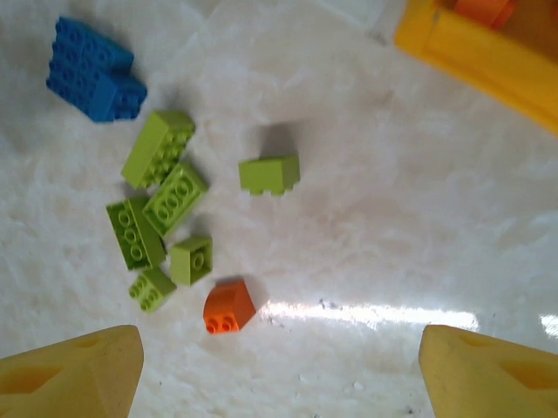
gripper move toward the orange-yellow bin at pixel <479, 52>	Right 3.6in; up 2.8in; forward 4.0in
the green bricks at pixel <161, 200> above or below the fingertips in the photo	Above
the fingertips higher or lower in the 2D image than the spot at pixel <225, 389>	Higher
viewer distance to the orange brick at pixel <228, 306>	10.8in
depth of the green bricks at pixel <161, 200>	11.7in
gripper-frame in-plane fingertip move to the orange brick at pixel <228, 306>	Left 1.6in; down 4.5in
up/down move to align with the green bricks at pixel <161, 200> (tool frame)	Down 1.9in
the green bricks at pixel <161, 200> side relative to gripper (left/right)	Left
